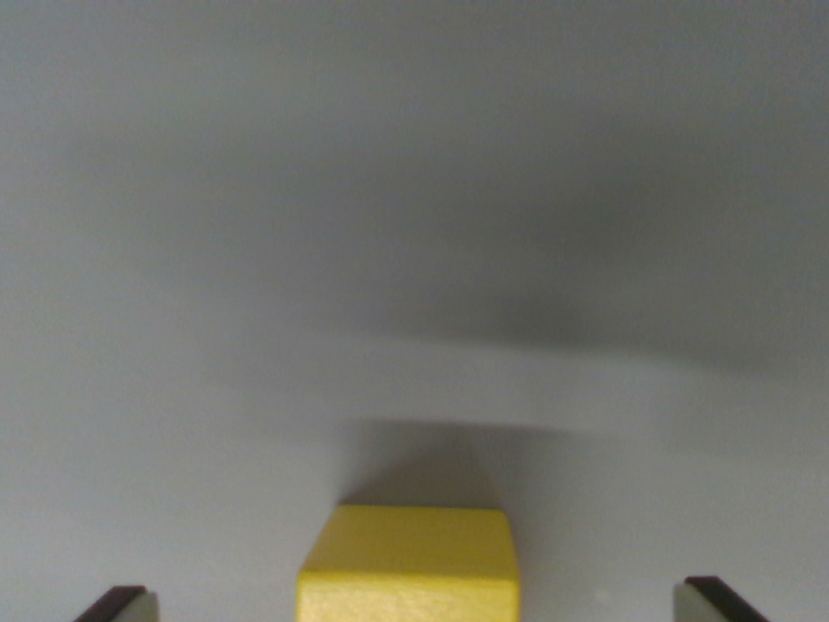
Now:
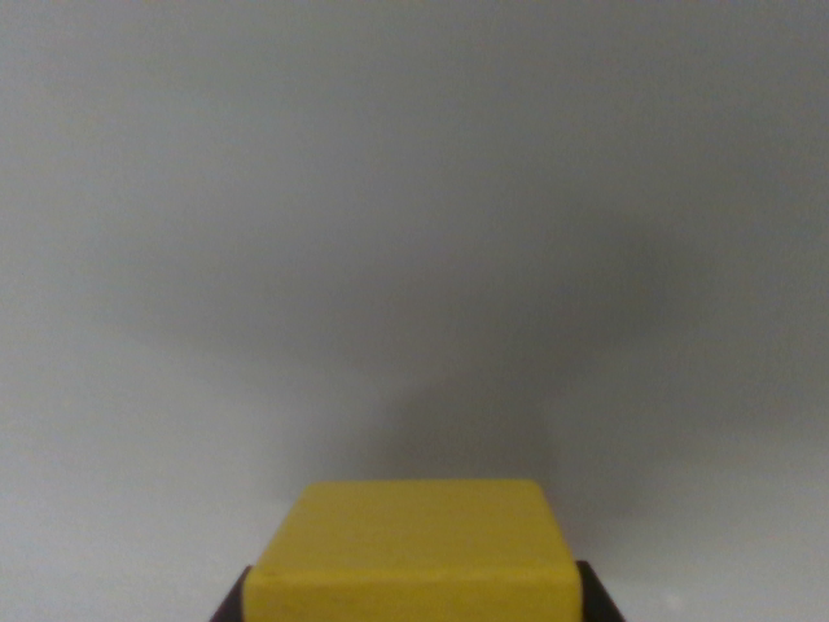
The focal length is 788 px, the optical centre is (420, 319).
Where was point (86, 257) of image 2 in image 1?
[103, 315]
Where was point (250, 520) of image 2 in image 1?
[242, 537]
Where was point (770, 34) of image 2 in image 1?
[669, 130]
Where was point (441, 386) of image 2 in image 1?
[403, 422]
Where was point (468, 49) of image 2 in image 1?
[421, 143]
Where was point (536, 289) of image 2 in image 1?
[482, 340]
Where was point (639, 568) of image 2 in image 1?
[571, 574]
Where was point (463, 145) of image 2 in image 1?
[418, 221]
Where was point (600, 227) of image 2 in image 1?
[533, 288]
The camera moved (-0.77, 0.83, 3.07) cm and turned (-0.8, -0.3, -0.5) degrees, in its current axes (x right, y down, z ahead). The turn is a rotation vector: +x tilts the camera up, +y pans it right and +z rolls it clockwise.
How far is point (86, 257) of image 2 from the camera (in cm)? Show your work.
Match in image 1: (103, 315)
Lens distortion: small
Without the rotation = (103, 315) rotated by (0.8, 0.3, 0.5) degrees = (108, 301)
Parallax in y = 301 - 257 = 44 px
Pixels from centre = 301 - 319 = -18 px
Depth = (focal length · move down - pixels from centre · move ahead) / parallax = (788 · 0.83 - (-18) · 3.07) / 44 = (654.04 - (-55.26)) / 44 = 709.3 / 44 = 16.1 cm
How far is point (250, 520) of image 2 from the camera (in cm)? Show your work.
Match in image 1: (242, 537)
Lens distortion: small
Without the rotation = (242, 537) rotated by (0.8, 0.3, 0.5) degrees = (245, 523)
Parallax in x = 245 - 250 = -5 px, too small to triangulate
Depth ≈ 16.7 cm
